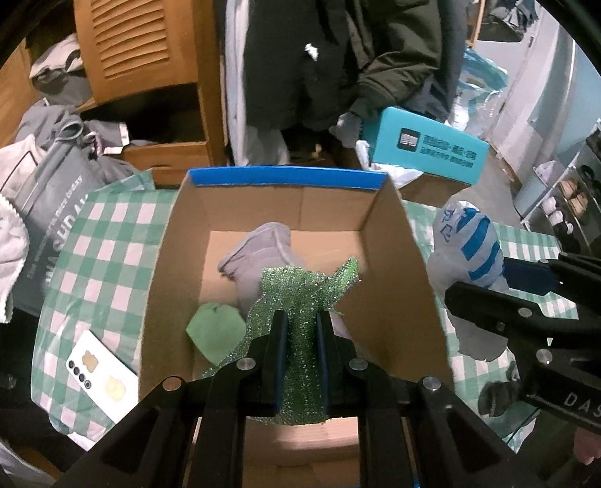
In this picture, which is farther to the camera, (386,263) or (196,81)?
(196,81)

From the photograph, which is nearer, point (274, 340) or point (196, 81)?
point (274, 340)

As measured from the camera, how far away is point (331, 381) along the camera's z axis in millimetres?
71

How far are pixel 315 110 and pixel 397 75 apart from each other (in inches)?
8.05

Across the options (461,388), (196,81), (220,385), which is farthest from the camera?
(196,81)

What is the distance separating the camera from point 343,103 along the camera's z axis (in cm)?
51.4

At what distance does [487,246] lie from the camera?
0.093 m

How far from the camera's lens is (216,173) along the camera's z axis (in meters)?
0.243

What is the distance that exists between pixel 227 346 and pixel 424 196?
2.092 feet

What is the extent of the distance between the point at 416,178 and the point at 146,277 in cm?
61.2

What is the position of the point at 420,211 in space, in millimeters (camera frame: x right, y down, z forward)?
(194, -54, 355)

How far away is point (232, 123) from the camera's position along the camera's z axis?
579 mm

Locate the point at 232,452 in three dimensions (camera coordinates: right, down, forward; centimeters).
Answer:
(-1.6, 4.9, 4.0)

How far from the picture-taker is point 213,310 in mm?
238

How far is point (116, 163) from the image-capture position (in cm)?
62.0

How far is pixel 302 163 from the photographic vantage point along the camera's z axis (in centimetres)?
76.7

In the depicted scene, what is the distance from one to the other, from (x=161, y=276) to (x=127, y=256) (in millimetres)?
179

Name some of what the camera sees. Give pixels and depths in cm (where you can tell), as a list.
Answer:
- cardboard box [384, 242]: 26.5 cm
- green glitter cloth [301, 293]: 13.7 cm
- grey garment [261, 253]: 24.5 cm
- phone [100, 372]
